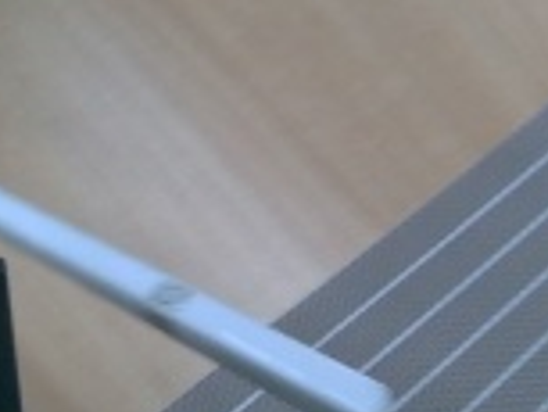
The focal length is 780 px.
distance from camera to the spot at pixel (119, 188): 22.5 cm
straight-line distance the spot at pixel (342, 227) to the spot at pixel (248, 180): 3.0 cm
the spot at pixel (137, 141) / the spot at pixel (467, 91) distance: 10.3 cm
